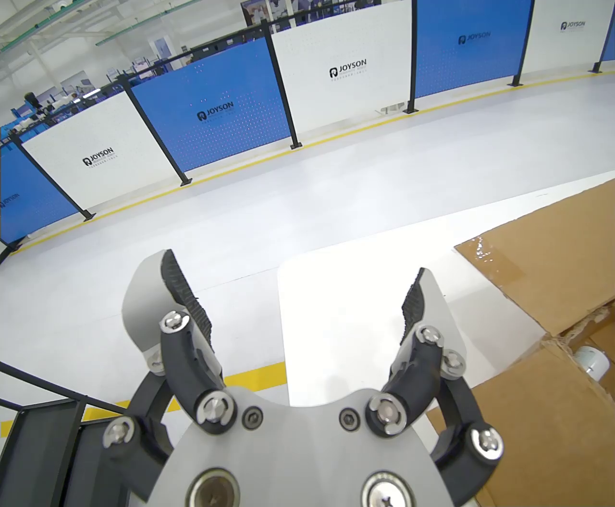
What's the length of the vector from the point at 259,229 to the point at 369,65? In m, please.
about 2.08m
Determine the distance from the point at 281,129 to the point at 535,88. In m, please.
about 3.14m
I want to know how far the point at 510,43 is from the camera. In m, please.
about 2.24m
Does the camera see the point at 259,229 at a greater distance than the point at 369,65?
no
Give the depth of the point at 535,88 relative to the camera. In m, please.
about 2.47m
